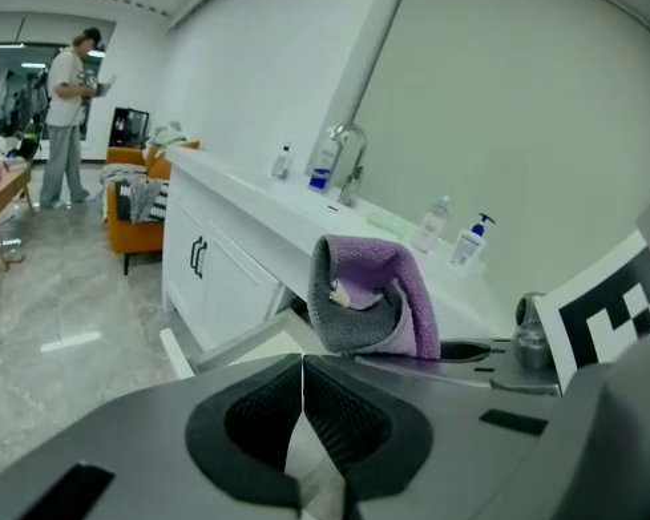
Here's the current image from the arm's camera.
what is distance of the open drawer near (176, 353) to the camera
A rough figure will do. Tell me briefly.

Maybe 19 cm.

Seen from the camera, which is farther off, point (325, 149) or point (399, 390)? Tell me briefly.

Looks like point (325, 149).

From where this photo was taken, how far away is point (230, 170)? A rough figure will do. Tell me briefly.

Roughly 58 cm.

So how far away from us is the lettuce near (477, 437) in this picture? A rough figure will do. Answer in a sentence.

I can't spot any lettuce.

